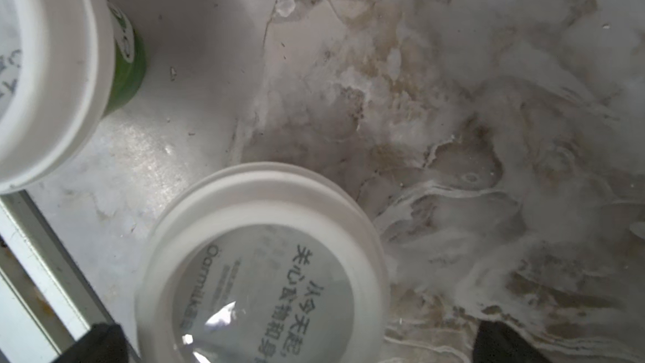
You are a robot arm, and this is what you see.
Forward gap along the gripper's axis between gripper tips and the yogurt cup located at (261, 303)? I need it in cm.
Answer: 1.3 centimetres from the fingertips.
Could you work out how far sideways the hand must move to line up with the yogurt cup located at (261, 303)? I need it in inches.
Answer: Around 0.5 inches to the left.
